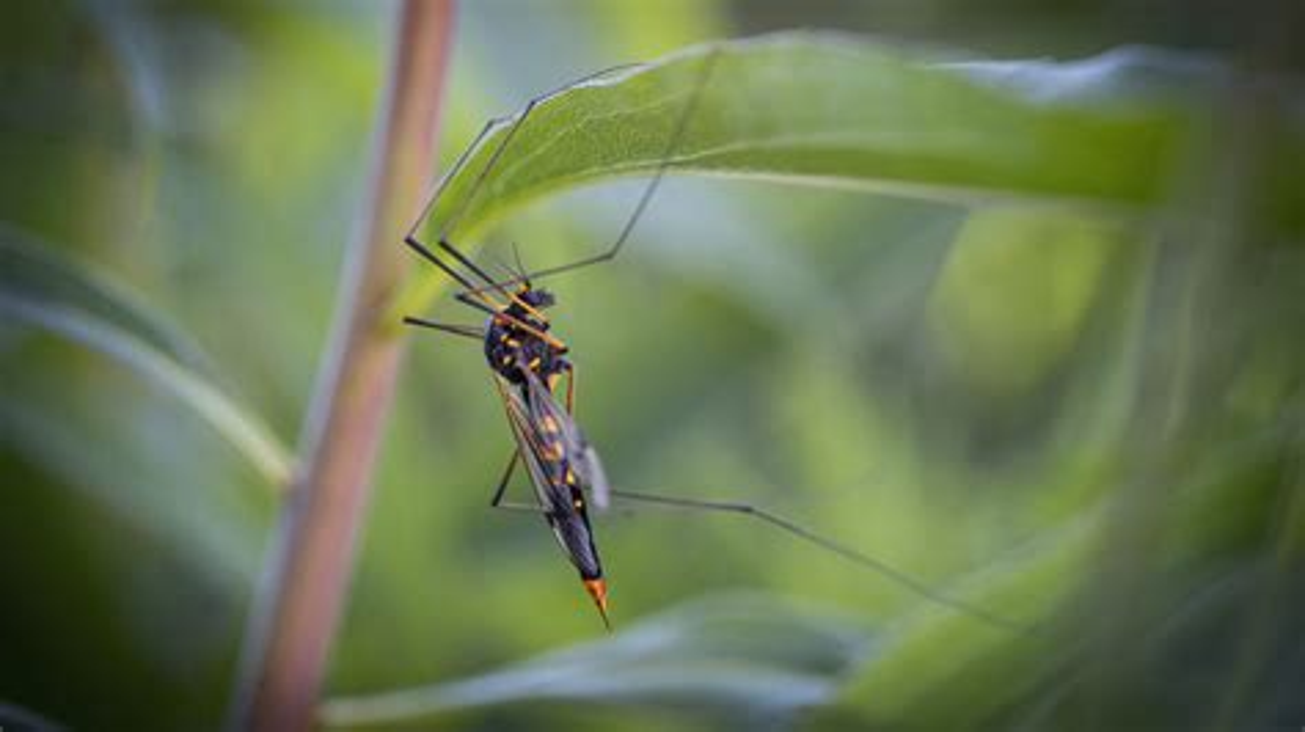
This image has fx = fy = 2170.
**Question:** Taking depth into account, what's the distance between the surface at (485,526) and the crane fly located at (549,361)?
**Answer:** 0.9 inches.

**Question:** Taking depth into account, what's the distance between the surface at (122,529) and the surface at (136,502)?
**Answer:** 0.1 inches.

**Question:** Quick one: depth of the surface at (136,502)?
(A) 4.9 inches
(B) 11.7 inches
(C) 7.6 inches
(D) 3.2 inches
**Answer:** (A) 4.9 inches

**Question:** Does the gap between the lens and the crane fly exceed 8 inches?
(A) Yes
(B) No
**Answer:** (B) No

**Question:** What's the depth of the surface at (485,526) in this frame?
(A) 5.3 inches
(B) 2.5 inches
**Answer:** (A) 5.3 inches

